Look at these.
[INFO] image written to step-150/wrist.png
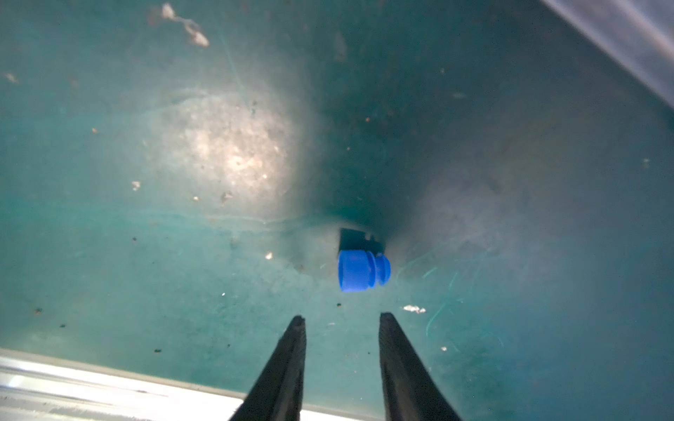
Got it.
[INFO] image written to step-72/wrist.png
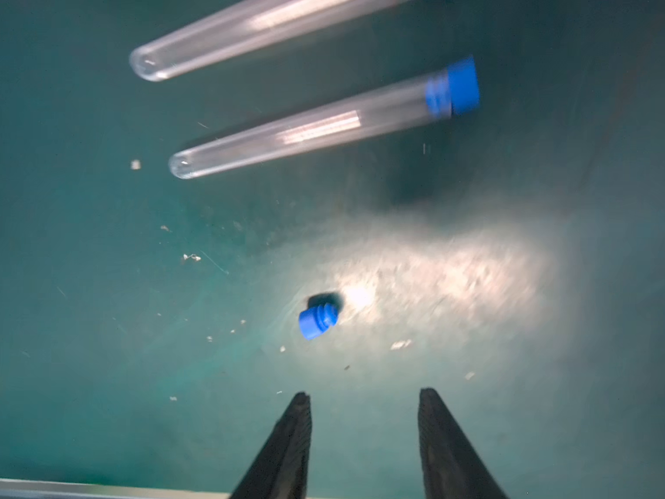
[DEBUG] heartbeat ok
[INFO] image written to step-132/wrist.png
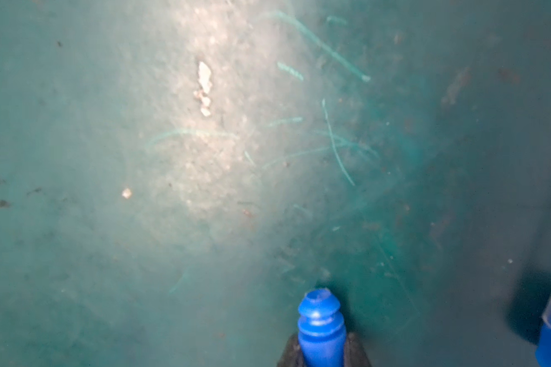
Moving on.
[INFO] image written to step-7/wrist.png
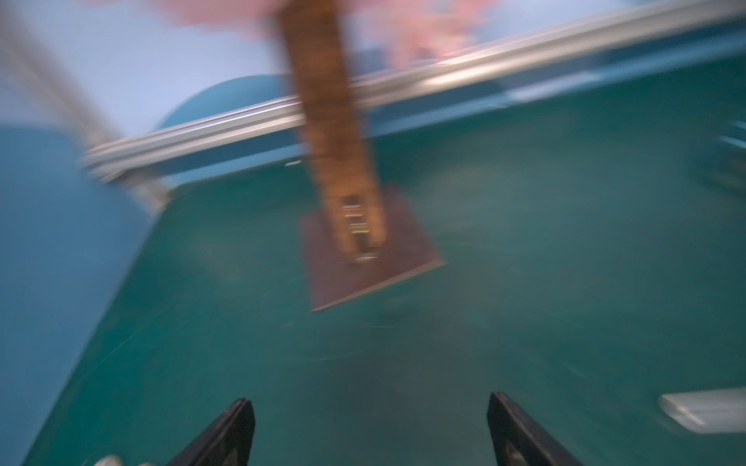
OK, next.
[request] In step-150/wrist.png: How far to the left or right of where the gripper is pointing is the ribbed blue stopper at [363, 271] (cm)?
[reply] 1.0 cm right
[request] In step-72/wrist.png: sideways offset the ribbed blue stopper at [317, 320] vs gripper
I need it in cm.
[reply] 2.3 cm left
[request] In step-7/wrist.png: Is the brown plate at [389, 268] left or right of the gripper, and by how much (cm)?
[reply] 2.2 cm right
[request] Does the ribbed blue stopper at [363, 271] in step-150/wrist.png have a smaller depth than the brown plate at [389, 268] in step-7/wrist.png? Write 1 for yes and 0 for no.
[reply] 1
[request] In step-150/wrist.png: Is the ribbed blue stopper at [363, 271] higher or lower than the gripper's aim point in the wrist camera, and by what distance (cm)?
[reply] 2.2 cm up
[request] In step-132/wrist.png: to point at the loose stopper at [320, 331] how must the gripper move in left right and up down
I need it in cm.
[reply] 0.1 cm right, 1.5 cm up
